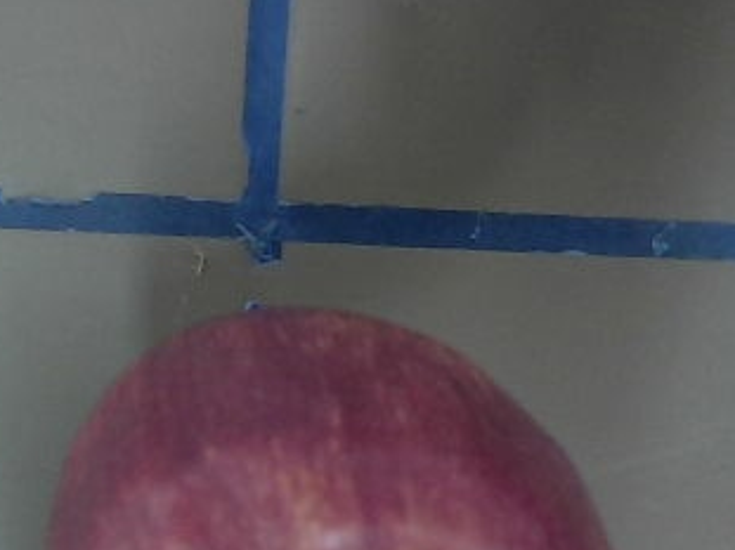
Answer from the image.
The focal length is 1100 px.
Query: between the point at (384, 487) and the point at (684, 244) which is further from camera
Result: point at (684, 244)
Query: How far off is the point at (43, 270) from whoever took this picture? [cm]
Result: 26.2
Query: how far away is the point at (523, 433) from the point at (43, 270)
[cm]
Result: 15.5
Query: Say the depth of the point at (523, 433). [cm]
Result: 14.4
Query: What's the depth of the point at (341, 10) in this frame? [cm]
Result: 26.6
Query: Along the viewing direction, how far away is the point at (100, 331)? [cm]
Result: 26.8
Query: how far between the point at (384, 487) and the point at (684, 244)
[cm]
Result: 19.4
